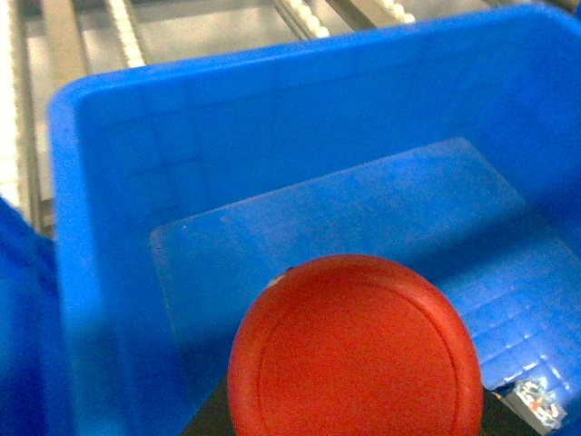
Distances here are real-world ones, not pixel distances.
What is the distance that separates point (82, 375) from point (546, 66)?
1.396 feet

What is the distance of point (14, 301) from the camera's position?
18.8 centimetres

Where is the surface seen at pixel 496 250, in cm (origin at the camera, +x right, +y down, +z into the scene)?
(20.4, 2.2, 37.4)

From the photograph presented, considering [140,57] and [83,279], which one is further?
[140,57]

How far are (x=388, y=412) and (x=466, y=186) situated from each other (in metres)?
0.40

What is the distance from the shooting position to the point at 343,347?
2.48 inches

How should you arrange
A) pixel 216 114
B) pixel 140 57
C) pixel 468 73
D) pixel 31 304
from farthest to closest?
pixel 140 57
pixel 468 73
pixel 216 114
pixel 31 304

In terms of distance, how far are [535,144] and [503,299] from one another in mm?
165

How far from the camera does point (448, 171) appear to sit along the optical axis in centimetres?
41.7

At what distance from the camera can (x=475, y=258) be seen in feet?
1.20

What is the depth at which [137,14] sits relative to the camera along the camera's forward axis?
0.71 metres

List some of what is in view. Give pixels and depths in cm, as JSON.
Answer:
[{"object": "red button", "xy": [354, 349], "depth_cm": 6.3}]

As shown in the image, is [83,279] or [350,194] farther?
[350,194]

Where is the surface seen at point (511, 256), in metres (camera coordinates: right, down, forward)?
(0.219, 0.028, 0.371)

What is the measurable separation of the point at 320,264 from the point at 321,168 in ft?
1.04

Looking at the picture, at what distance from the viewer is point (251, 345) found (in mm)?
63

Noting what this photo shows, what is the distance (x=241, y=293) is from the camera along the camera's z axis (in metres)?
0.32

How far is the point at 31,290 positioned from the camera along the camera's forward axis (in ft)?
0.68
